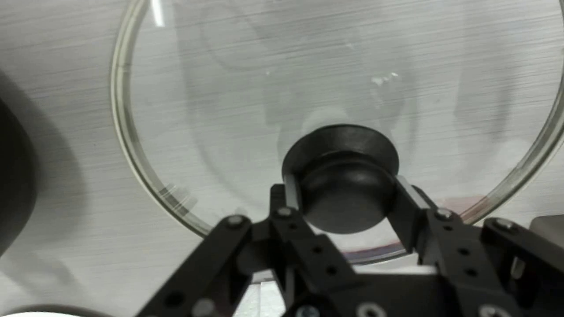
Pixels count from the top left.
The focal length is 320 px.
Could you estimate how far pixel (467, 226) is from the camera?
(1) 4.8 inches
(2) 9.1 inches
1
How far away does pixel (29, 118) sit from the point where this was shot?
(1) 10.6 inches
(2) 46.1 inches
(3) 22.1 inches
1
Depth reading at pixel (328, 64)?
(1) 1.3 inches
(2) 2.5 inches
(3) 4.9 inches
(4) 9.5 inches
4
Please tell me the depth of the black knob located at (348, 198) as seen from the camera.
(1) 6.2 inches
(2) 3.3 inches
1
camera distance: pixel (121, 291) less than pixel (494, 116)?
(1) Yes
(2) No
2
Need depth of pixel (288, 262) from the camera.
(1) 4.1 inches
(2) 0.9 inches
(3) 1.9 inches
1
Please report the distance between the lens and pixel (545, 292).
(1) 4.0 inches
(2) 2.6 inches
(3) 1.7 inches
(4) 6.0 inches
1
